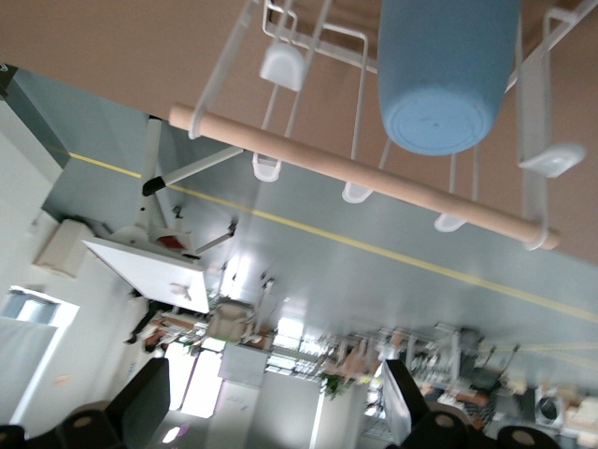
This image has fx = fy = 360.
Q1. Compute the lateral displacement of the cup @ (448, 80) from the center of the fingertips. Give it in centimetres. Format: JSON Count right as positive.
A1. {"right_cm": 7.9}

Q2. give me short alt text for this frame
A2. Upside-down wrist camera view of a blue cup by a white wire rack with a wooden rod, with a cluttered room behind.

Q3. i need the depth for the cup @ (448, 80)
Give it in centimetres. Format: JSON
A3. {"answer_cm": 16.9}

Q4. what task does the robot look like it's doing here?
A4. It looks like it's picking up or placing a blue cup at a white wire rack, though the photo alone doesn't show which.

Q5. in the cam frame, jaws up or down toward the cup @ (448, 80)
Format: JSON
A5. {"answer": "up"}

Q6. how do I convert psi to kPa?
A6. Multiply the psi value by about 6.895 to get kPa.

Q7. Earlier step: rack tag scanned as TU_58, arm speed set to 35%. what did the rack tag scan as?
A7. TU_58

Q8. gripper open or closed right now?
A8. It's open, with a wide gap between the two fingers.

